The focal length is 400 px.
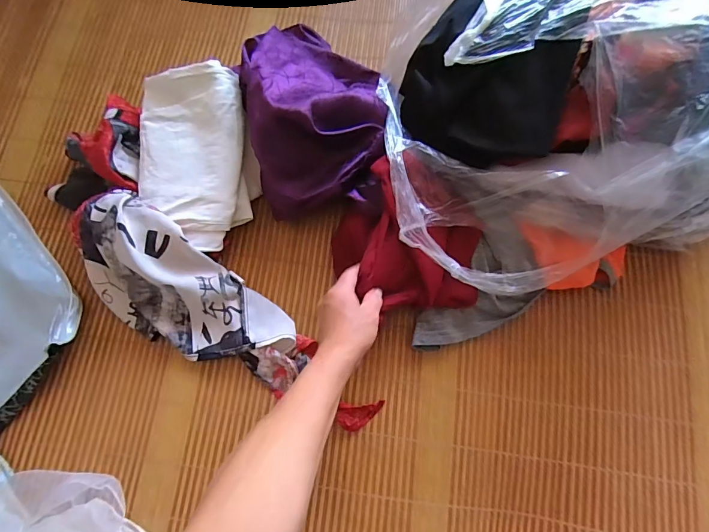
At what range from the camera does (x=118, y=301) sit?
19.12 inches

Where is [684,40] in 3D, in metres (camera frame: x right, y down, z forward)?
(0.307, -0.210, 0.371)

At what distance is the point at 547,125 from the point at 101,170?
1.712 ft

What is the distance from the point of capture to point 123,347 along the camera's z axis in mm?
488

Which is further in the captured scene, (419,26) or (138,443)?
(419,26)

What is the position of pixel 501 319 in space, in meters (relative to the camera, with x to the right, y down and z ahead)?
(0.176, 0.064, 0.478)

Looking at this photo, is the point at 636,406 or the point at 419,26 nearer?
the point at 636,406

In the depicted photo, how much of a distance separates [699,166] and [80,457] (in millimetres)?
723

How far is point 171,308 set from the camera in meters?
0.485

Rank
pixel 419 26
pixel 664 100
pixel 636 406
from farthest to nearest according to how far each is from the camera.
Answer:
pixel 419 26 > pixel 636 406 > pixel 664 100

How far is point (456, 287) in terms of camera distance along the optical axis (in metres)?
0.471

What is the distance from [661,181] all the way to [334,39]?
481mm

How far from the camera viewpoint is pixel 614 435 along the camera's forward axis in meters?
0.447

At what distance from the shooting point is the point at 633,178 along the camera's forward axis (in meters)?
0.385

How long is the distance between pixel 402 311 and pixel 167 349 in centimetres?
29.3

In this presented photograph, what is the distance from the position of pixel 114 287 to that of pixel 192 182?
15.8 cm

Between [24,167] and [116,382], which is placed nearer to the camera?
[116,382]

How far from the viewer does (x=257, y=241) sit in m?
0.531

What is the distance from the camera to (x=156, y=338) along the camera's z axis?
0.487 metres

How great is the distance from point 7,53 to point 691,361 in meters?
1.028

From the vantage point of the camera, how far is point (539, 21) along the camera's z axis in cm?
41.0

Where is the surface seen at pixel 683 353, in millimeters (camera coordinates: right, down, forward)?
(382, 101, 463)

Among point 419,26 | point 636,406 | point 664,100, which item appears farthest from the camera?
point 419,26
